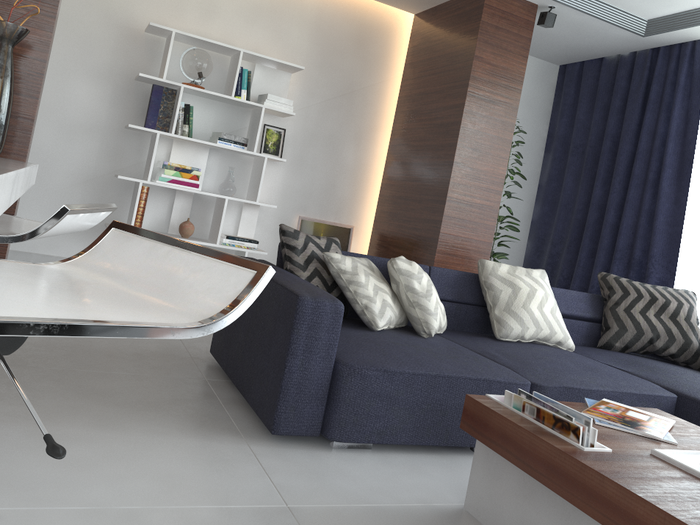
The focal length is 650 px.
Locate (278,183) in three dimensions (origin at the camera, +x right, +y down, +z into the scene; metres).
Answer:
(-0.58, -0.63, 5.18)

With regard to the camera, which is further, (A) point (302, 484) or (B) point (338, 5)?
(B) point (338, 5)

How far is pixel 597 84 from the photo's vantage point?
5.57 meters

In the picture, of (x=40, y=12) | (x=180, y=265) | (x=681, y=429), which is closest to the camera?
(x=180, y=265)

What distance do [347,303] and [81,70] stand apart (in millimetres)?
2824

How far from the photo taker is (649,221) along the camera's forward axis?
16.2ft

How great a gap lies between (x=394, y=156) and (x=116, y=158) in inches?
84.5

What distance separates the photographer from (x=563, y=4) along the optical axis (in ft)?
14.5

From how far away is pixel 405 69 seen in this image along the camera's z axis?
531cm

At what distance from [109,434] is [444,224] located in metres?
2.94

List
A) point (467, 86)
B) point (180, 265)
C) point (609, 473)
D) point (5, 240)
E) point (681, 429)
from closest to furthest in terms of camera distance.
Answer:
1. point (180, 265)
2. point (5, 240)
3. point (609, 473)
4. point (681, 429)
5. point (467, 86)

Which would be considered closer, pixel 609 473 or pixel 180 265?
pixel 180 265

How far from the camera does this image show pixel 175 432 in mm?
2139

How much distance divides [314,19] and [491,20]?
4.84ft

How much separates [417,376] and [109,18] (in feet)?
11.8

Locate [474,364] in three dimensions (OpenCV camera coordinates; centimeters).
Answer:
(49, 40, 259)

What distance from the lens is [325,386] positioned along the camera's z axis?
224 centimetres

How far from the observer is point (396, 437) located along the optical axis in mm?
2327

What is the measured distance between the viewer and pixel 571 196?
5.67m

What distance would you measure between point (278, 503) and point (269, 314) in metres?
0.76

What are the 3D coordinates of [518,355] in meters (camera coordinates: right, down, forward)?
(0.76, 0.42, 2.97)

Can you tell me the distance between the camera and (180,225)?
474cm

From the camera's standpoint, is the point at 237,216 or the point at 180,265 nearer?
the point at 180,265
